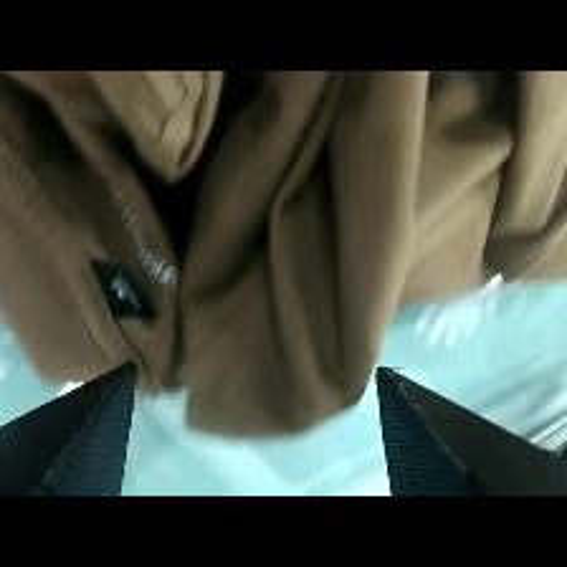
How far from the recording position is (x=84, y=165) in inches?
6.80

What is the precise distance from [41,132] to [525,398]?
41.1cm

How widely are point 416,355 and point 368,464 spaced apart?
0.219 ft

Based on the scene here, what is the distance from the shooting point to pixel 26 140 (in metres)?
0.16

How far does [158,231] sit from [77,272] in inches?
1.13

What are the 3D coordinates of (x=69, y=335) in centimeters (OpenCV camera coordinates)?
(-6.0, 1.3, 18.7)

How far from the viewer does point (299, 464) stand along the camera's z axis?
0.30 m

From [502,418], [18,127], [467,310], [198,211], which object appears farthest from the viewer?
[502,418]

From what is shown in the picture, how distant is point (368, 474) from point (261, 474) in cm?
8.8

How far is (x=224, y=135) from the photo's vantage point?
19.7 centimetres

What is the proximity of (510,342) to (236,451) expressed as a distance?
22.9 centimetres

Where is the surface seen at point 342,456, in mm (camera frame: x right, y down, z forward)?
(41, 86, 319)

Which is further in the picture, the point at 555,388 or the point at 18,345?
the point at 555,388

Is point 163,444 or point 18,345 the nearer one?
point 18,345

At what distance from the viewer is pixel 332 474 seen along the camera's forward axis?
1.045 feet

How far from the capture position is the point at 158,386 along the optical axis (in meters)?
0.22

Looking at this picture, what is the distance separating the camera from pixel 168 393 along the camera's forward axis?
0.22m

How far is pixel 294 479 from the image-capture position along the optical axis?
0.30 metres

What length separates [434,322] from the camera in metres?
0.33

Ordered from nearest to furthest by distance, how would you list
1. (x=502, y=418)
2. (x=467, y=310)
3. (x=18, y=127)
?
(x=18, y=127) < (x=467, y=310) < (x=502, y=418)

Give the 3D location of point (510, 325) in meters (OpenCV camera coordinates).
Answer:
(0.160, 0.021, 0.395)

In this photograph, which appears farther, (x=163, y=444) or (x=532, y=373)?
(x=532, y=373)

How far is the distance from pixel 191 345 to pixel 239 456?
70mm
